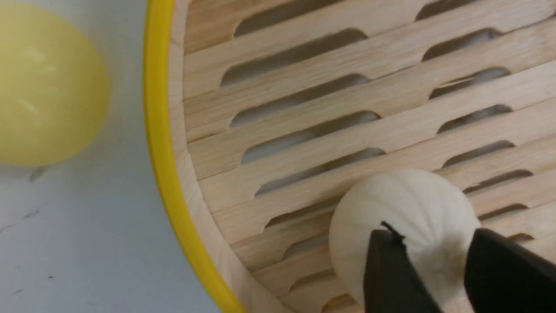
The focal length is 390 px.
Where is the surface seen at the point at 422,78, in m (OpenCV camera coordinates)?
(0.053, -0.031, 0.145)

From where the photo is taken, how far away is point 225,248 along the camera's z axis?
0.479 ft

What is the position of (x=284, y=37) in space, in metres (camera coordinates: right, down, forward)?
(0.002, -0.043, 0.137)

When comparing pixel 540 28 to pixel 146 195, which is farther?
pixel 146 195

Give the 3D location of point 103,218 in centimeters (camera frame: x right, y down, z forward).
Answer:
(-7.8, 2.6, 17.5)

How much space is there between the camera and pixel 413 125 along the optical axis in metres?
0.15

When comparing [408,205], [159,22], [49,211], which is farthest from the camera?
[49,211]

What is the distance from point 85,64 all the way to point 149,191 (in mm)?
60

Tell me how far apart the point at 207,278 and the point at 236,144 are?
0.05 m

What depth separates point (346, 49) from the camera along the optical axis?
0.14 m

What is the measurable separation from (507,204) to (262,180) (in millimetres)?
99

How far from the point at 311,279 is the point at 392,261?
69mm

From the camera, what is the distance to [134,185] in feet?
0.57

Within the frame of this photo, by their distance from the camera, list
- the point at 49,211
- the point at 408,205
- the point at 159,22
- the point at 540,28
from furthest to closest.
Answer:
the point at 49,211 → the point at 540,28 → the point at 408,205 → the point at 159,22

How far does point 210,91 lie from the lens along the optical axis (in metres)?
0.14

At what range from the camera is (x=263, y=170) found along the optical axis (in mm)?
147

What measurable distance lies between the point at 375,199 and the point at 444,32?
2.62 inches

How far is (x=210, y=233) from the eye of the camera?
14.0 centimetres

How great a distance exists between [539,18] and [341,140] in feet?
0.28

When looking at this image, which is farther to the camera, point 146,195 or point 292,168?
point 146,195

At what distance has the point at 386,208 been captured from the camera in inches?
4.88

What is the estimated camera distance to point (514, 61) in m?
0.15

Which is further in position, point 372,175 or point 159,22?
point 372,175
